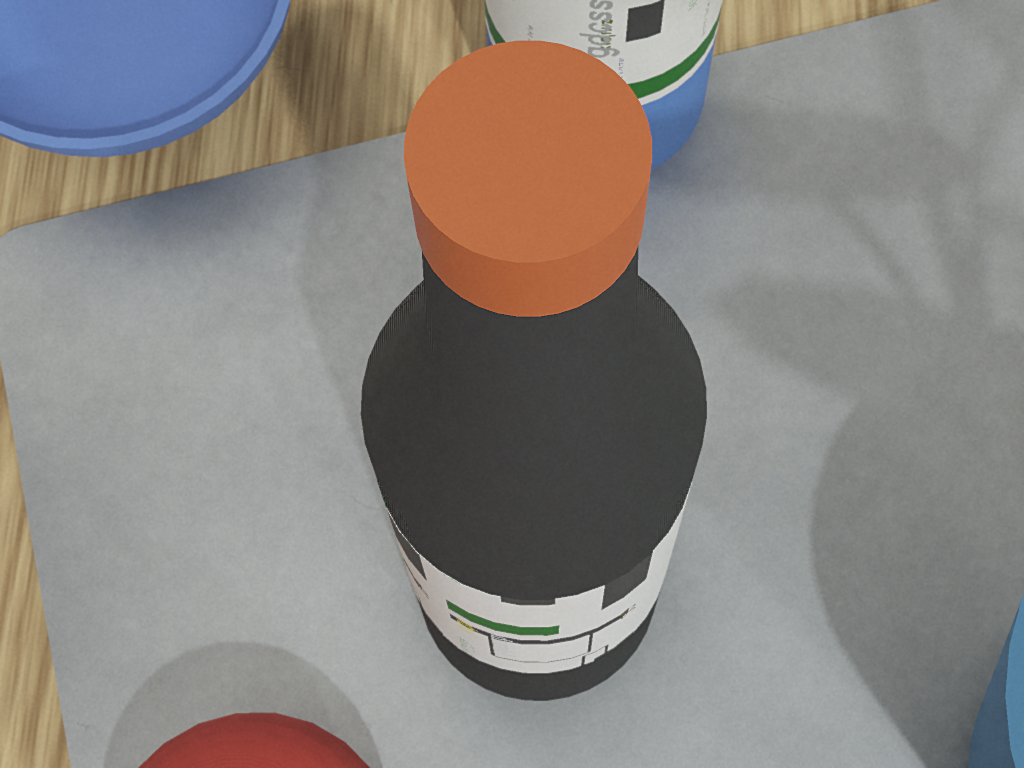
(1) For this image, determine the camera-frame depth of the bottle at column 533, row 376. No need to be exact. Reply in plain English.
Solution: The depth is 23 centimetres.
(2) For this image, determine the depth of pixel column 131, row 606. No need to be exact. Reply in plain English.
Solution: The depth is 42 centimetres.
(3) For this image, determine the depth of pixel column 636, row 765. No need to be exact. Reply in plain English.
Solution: The depth is 40 centimetres.
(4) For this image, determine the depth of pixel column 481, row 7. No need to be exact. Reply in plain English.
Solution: The depth is 48 centimetres.
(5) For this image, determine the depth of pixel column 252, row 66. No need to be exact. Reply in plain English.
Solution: The depth is 43 centimetres.
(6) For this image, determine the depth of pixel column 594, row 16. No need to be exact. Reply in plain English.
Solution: The depth is 38 centimetres.
